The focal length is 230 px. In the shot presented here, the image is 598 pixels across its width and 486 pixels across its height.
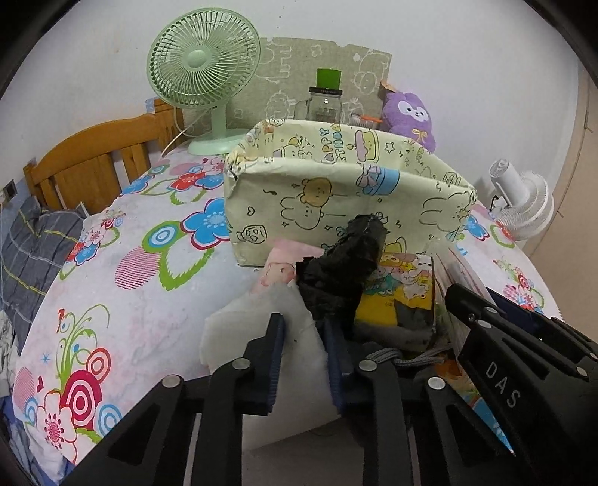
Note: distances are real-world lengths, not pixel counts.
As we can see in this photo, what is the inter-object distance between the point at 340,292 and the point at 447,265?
86 mm

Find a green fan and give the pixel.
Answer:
[203,71]

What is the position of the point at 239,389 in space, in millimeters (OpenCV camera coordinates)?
(-20, 41, 64)

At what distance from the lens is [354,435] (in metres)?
0.11

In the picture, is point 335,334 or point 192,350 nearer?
point 335,334

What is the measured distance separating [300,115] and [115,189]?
0.68m

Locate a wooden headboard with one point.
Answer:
(93, 157)

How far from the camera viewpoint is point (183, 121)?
0.51 metres

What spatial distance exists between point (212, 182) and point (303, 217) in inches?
9.06

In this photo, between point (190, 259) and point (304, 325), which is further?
point (190, 259)

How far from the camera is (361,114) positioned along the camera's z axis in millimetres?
535

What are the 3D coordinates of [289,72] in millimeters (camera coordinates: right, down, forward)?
(-32, -489, 448)

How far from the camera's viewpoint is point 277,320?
4.09 inches

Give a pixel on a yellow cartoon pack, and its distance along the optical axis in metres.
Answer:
(404, 283), 0.142 metres

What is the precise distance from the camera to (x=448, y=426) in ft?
0.14

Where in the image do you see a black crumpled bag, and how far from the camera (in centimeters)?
[347,261], 12.9 centimeters

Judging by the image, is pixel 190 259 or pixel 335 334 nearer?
pixel 335 334

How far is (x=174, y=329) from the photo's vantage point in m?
0.15

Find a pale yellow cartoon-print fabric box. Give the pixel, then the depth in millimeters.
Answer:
(336, 202), 153 millimeters

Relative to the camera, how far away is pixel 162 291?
17.7 cm

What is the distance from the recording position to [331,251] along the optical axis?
0.455 ft

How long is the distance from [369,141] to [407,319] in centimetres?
22.7
